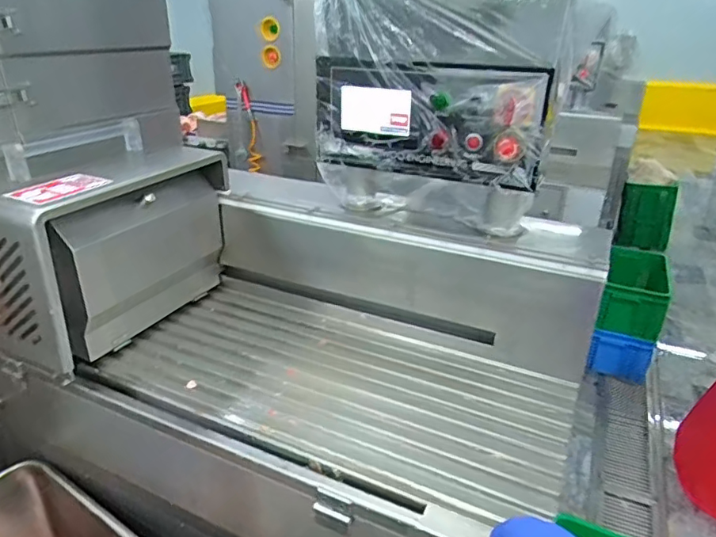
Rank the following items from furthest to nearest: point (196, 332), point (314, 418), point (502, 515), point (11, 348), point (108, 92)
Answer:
point (108, 92), point (196, 332), point (11, 348), point (314, 418), point (502, 515)

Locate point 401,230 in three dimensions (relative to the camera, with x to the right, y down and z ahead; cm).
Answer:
(9.1, -7.8, 109.8)

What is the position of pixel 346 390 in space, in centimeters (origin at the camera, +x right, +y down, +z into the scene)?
(-2.2, 22.8, 99.6)

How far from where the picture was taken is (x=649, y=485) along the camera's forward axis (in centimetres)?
205.7

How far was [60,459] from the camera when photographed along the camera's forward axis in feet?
3.66

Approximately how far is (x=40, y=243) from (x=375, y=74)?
2.251ft

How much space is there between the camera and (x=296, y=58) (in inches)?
97.23

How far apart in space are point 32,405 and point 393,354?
29.81 inches

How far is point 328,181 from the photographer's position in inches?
48.42

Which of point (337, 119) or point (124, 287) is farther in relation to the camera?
point (337, 119)

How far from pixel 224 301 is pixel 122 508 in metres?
0.49

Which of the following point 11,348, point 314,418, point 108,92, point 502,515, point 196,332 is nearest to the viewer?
point 502,515

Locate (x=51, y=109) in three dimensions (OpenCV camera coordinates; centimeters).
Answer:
(-87.1, -45.1, 150.5)

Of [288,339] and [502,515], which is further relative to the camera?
[288,339]

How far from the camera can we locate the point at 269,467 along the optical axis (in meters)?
0.82

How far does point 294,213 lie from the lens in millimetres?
1197

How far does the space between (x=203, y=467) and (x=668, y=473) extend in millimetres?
1916

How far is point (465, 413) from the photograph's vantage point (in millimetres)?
935

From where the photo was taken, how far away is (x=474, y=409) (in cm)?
94.5

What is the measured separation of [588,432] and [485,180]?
1.74 meters

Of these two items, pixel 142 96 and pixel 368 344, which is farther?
pixel 142 96

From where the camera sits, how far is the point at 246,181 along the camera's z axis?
125.4cm

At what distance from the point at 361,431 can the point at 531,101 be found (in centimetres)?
66.4
